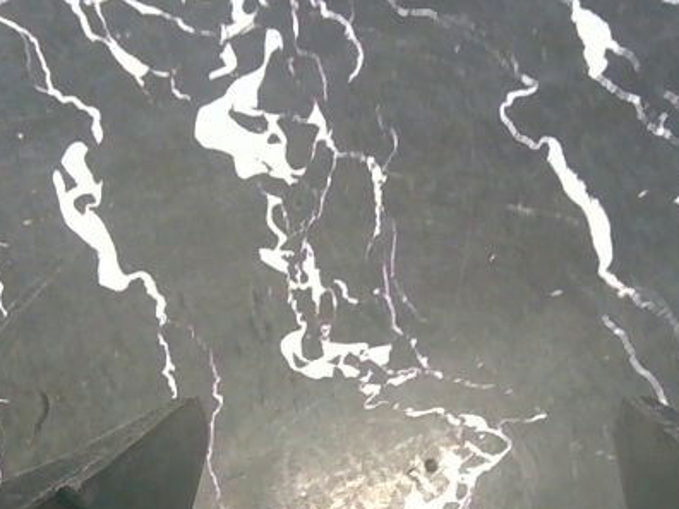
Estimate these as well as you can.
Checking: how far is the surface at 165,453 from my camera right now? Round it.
The picture puts the surface at 165,453 at a depth of 5 inches.
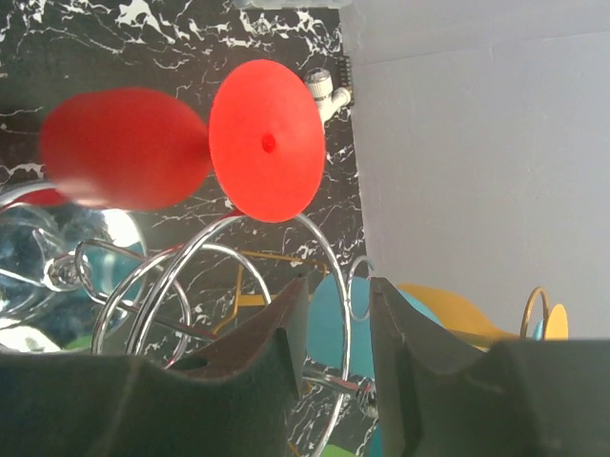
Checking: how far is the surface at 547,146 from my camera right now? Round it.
The picture puts the surface at 547,146 at a depth of 21 inches.
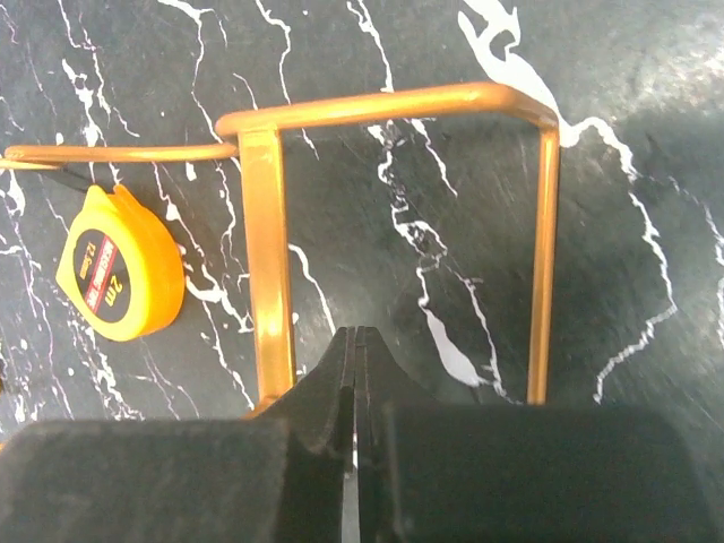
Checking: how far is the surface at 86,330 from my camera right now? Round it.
The picture puts the surface at 86,330 at a depth of 10 inches.
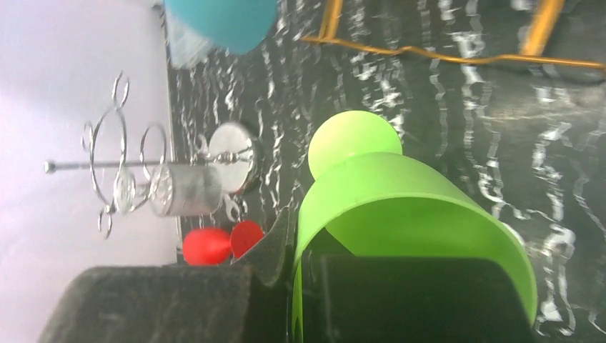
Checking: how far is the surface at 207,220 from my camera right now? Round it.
The picture puts the surface at 207,220 at a depth of 28 inches.
